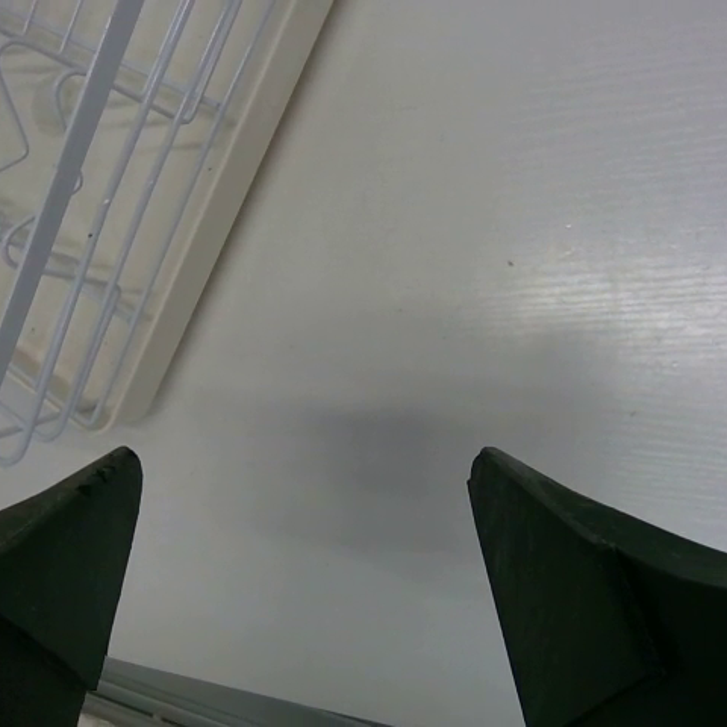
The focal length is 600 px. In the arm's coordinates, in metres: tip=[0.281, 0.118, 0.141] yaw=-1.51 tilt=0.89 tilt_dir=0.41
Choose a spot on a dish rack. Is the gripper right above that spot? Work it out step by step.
Dish rack: pixel (40, 162)
Spot straight below the gripper: (426, 410)
Error right in the picture: about -0.224 m
Error up in the picture: about 0.141 m
Picture right, in the arm's axes = (cos(yaw), sin(yaw)) = (cos(-1.51), sin(-1.51)) = (0.061, -0.998)
Picture up, in the arm's axes = (-sin(yaw), cos(yaw)) = (0.998, 0.061)
Move = error right * picture right + error up * picture up = -0.224 * (0.061, -0.998) + 0.141 * (0.998, 0.061) = (0.127, 0.232) m
Target = tip + move = (0.281, 0.118) + (0.127, 0.232) = (0.408, 0.350) m
Length of the move = sqrt(0.127^2 + 0.232^2) = 0.264 m
Lined up (within 0.02 m)? 0.264 >= 0.02, so no
